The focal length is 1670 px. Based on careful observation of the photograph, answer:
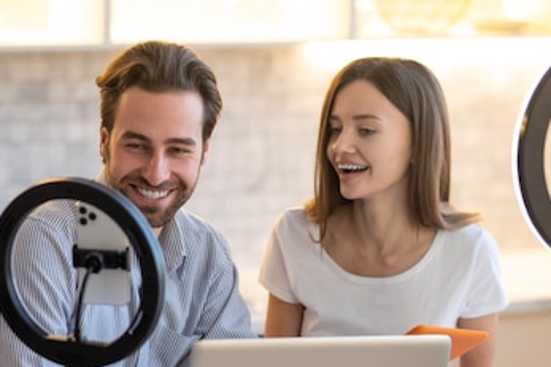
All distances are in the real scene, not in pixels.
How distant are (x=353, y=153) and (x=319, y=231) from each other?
0.19 meters

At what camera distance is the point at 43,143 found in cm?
445

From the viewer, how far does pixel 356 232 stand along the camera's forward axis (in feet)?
10.6

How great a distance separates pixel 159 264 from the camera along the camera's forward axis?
6.94 feet

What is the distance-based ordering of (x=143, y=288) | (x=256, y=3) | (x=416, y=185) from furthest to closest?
(x=256, y=3) → (x=416, y=185) → (x=143, y=288)

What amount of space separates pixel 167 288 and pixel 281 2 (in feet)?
6.17

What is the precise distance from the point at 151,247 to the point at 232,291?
73cm

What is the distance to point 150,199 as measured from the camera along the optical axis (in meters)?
2.64

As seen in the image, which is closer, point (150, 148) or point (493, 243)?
point (150, 148)

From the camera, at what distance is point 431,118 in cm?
318

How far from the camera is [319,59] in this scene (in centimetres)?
479

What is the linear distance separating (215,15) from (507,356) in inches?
47.3

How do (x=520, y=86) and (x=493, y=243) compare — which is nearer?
(x=493, y=243)

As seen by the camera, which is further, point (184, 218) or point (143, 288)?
point (184, 218)

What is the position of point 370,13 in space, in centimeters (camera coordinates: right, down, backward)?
(26, -47, -463)

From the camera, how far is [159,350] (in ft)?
9.06

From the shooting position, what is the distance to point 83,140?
4.50 metres

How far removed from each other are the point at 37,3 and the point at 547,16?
1500 mm

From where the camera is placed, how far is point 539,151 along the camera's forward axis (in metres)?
2.19

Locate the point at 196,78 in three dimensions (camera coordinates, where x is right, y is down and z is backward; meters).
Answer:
(-0.13, -0.17, -2.67)

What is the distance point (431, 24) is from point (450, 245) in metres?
1.53

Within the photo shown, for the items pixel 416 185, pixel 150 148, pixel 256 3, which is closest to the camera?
pixel 150 148

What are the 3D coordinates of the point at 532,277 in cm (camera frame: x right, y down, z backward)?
(74, 27, -480)
